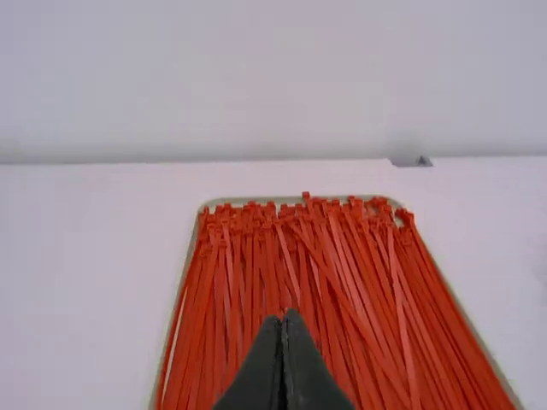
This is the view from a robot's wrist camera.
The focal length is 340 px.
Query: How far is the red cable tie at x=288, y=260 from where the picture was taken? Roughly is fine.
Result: 339 mm.
